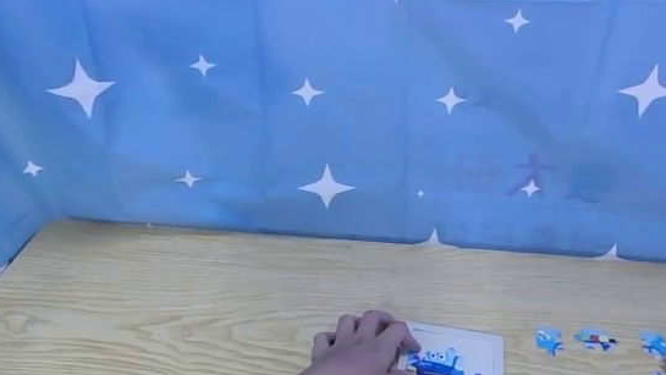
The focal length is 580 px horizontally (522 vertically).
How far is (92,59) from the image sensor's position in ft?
1.960

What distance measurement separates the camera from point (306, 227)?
734 millimetres

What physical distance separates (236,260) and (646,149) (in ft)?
1.674

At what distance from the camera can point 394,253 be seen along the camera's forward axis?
2.389 feet

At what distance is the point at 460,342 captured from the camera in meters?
0.605

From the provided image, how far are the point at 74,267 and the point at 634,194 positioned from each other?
677mm

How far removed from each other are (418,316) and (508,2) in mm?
383

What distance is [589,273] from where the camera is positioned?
712mm

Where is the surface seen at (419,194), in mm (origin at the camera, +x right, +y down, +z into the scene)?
(109, 10, 714)

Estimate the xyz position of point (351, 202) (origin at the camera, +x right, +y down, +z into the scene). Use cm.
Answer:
(2.4, 2.2, 71.8)

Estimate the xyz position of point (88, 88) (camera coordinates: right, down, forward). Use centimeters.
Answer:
(-23.9, -10.7, 60.7)

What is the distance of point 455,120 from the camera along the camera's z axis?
2.180 ft

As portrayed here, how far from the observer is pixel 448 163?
68.9 centimetres

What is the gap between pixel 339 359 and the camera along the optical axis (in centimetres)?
51.4

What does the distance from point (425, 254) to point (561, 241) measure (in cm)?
18.2

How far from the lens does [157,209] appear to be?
74.8 cm

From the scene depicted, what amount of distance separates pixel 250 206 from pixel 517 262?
0.349 metres
